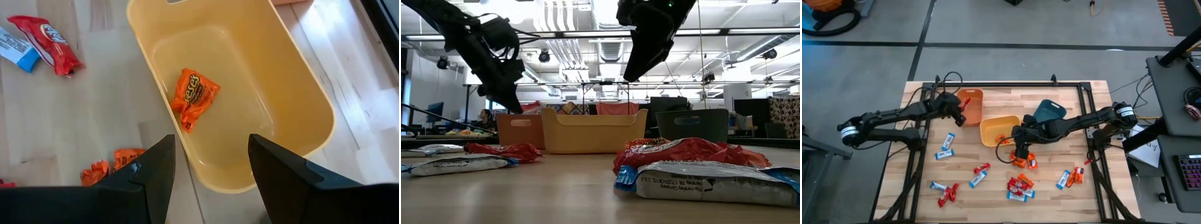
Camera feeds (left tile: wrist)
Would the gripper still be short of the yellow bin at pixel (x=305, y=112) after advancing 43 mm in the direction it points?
yes
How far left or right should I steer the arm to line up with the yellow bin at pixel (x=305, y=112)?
The side-to-side move that centers the gripper on the yellow bin at pixel (x=305, y=112) is 4.0 in right.
